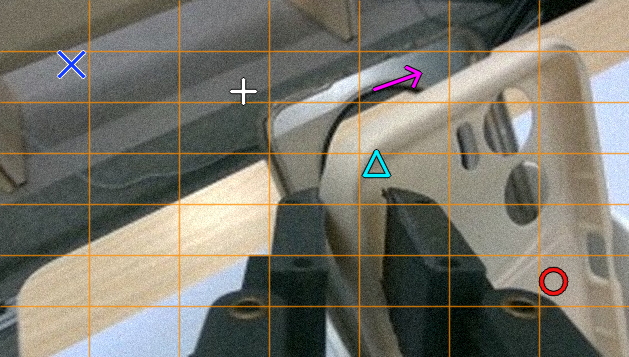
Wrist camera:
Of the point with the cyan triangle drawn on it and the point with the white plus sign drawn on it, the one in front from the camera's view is the point with the cyan triangle drawn on it.
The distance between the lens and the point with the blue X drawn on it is 82.1 inches.
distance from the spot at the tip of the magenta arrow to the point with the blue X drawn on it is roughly 88.4 inches
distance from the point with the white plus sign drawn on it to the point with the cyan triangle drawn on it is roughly 64.1 inches
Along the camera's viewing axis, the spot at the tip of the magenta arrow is 6.2 inches out.
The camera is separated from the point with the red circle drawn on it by 6.2 inches.
